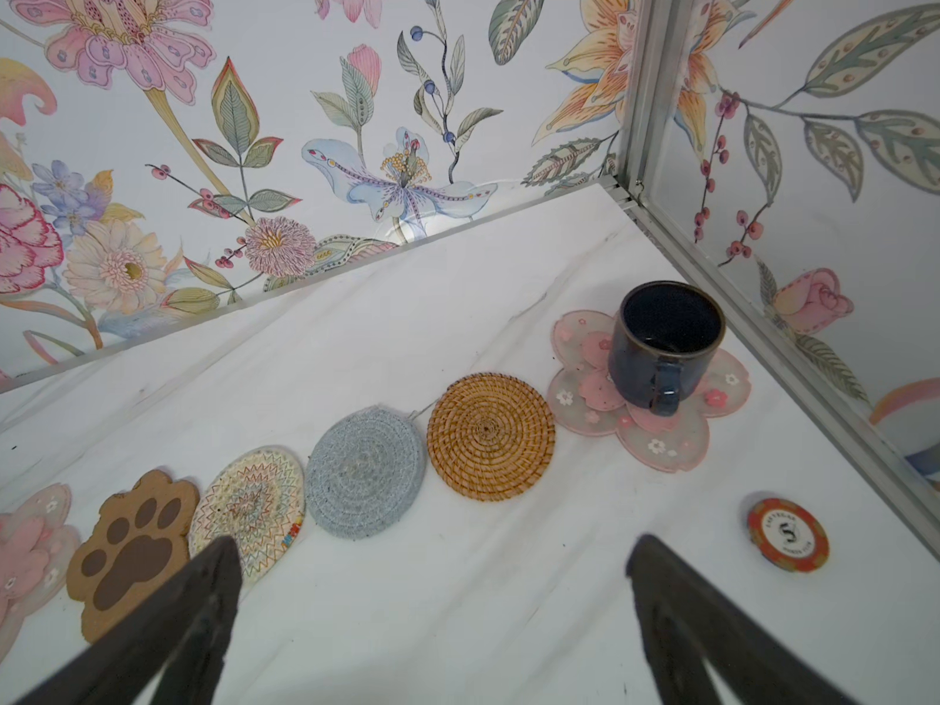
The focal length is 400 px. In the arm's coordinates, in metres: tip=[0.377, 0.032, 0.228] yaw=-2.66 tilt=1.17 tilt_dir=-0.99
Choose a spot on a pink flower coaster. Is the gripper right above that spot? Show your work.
Pink flower coaster: at (670, 442)
Going straight down, the gripper lands at: (501, 638)
Offset right in the image ≈ 0.142 m
Offset up in the image ≈ 0.110 m
Image right, in the arm's axes = (cos(yaw), sin(yaw)) = (cos(-2.66), sin(-2.66)) = (-0.886, -0.463)
Image up, in the arm's axes = (-sin(yaw), cos(yaw)) = (0.463, -0.886)
Move = offset right × image right + offset up × image up = 0.142 × (-0.886, -0.463) + 0.110 × (0.463, -0.886) = (-0.075, -0.163) m
Target = tip + move = (0.377, 0.032) + (-0.075, -0.163) = (0.302, -0.131) m
Distance to move = √((-0.075)² + (-0.163)²) = 0.179 m
Lined up (within 0.02 m)? 0.179 ≥ 0.02, so no
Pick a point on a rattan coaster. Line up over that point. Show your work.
Rattan coaster: at (490, 436)
Going straight down, the gripper lands at: (501, 638)
Offset right in the image ≈ 0.007 m (as if seen from straight overhead; perspective puts the point's pixel left of the landing spot)
Offset up in the image ≈ 0.127 m
Image right, in the arm's axes = (cos(yaw), sin(yaw)) = (cos(-2.66), sin(-2.66)) = (-0.886, -0.463)
Image up, in the arm's axes = (-sin(yaw), cos(yaw)) = (0.463, -0.886)
Move = offset right × image right + offset up × image up = 0.007 × (-0.886, -0.463) + 0.127 × (0.463, -0.886) = (0.053, -0.116) m
Target = tip + move = (0.377, 0.032) + (0.053, -0.116) = (0.430, -0.084) m
Distance to move = √(0.053² + (-0.116)²) = 0.128 m
Lined up to begin with (within 0.02 m)? 0.128 ≥ 0.02, so no
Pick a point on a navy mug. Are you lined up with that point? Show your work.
Navy mug: at (670, 329)
Going straight down, the gripper lands at: (501, 638)
Offset right in the image ≈ 0.155 m
Offset up in the image ≈ 0.174 m
Image right, in the arm's axes = (cos(yaw), sin(yaw)) = (cos(-2.66), sin(-2.66)) = (-0.886, -0.463)
Image up, in the arm's axes = (-sin(yaw), cos(yaw)) = (0.463, -0.886)
Move = offset right × image right + offset up × image up = 0.155 × (-0.886, -0.463) + 0.174 × (0.463, -0.886) = (-0.057, -0.226) m
Target = tip + move = (0.377, 0.032) + (-0.057, -0.226) = (0.320, -0.194) m
Distance to move = √((-0.057)² + (-0.226)²) = 0.233 m
Lined up (within 0.02 m)? 0.233 ≥ 0.02, so no
